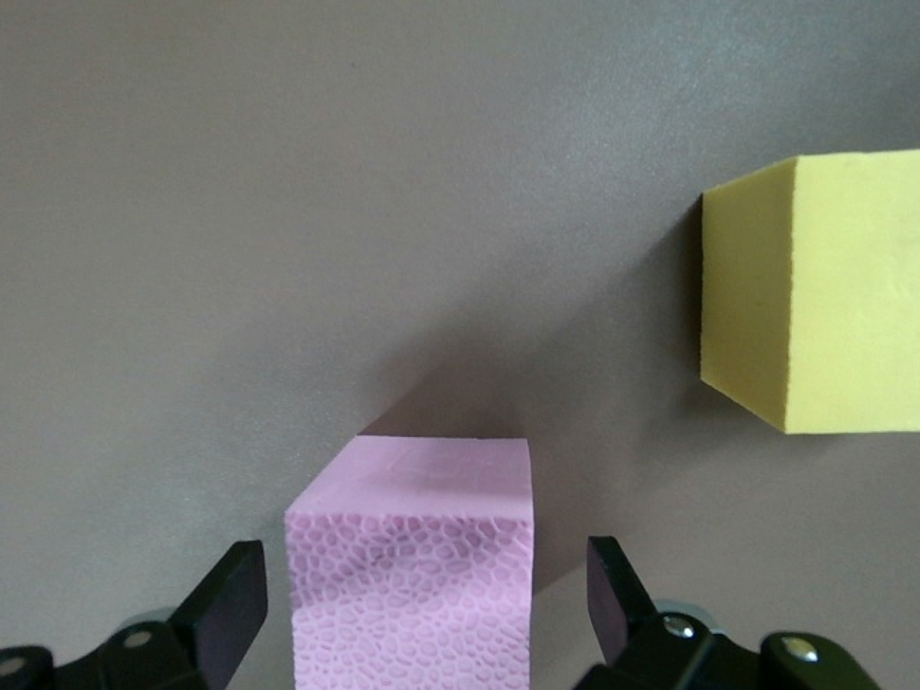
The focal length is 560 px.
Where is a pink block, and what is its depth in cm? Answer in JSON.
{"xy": [410, 535], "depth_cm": 12.7}
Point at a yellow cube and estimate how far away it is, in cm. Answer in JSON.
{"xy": [810, 237], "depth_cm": 11.6}
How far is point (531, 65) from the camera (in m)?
0.171
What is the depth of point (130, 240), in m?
0.189
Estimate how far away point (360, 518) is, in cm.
12.8
